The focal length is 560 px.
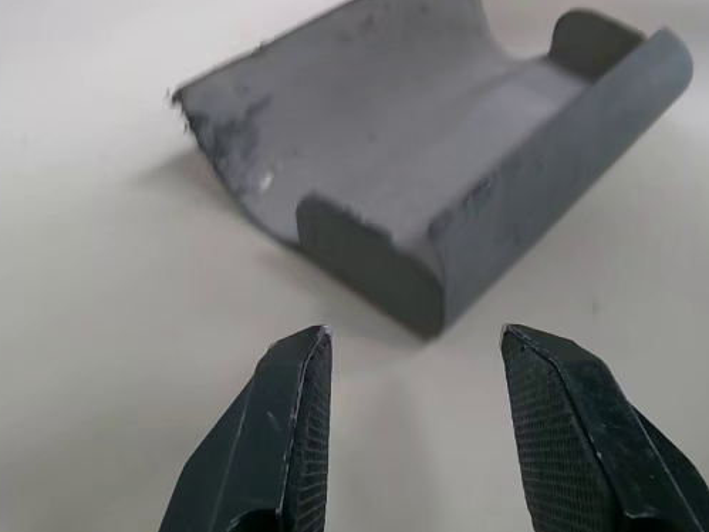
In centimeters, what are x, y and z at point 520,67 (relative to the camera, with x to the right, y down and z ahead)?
(7.3, -8.7, 24.7)

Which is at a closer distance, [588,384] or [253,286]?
[588,384]

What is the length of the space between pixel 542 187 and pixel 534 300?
0.033m

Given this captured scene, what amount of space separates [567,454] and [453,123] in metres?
0.174

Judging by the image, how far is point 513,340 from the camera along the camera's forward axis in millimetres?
107

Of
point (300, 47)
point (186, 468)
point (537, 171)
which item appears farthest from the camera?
point (300, 47)

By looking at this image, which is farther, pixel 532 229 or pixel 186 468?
pixel 532 229

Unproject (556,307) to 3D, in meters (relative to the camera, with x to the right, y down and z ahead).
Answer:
(0.058, 0.012, 0.160)

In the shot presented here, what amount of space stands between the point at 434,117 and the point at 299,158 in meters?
0.062

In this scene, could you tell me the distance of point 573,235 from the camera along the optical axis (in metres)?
0.180

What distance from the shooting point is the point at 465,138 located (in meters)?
0.218

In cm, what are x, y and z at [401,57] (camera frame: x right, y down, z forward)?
(1.9, -8.2, 22.5)

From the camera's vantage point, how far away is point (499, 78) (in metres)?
0.243

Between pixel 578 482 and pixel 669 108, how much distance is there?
0.668 feet

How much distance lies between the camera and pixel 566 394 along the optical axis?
7.3cm

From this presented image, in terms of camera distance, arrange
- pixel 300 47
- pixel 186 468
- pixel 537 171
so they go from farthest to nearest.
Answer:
pixel 300 47, pixel 537 171, pixel 186 468

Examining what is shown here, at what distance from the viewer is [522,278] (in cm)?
16.9

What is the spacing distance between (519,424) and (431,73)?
6.89 inches

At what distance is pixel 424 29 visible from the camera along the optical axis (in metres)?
0.229

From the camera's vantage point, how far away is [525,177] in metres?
0.149

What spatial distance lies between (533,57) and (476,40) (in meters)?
0.027

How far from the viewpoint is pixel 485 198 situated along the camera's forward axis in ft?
0.453

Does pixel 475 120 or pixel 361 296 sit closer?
pixel 361 296
